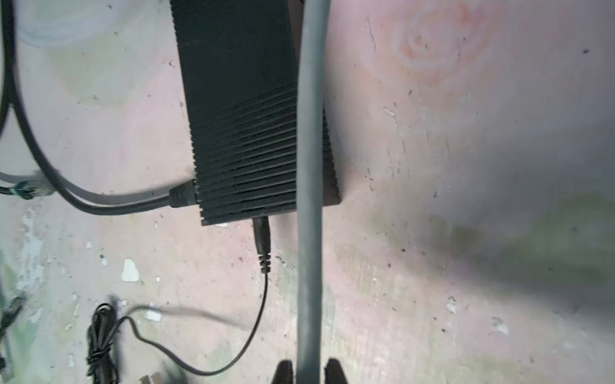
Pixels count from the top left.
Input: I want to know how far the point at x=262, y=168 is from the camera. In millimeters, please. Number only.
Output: 137
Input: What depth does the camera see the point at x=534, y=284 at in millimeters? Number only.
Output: 117
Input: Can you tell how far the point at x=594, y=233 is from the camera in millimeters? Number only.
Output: 109
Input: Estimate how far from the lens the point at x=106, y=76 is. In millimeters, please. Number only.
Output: 227
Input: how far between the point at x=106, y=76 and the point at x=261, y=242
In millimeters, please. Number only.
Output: 179
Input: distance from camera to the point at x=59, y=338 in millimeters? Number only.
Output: 277
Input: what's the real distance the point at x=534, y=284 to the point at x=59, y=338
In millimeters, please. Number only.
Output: 368
